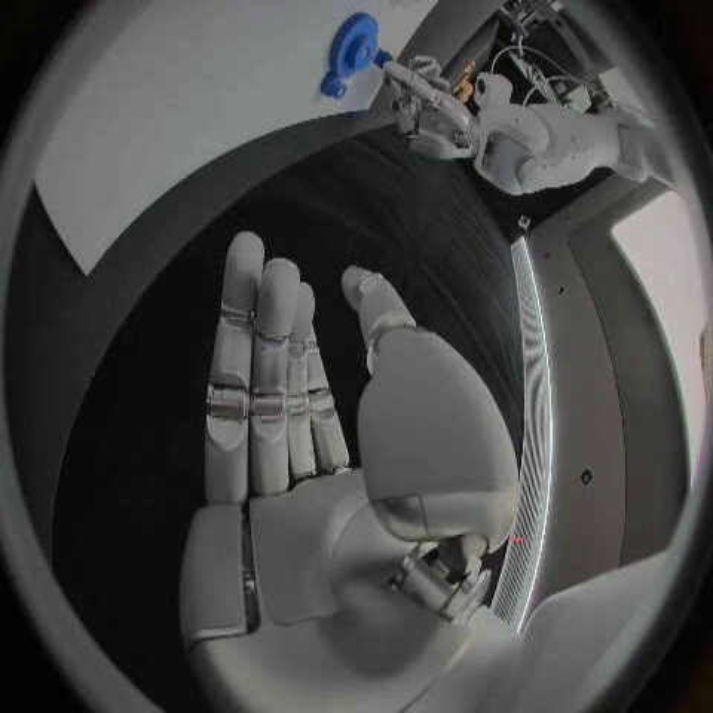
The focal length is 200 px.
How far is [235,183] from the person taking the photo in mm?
155

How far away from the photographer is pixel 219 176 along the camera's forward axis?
0.13 m

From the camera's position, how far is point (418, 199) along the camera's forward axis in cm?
126.2
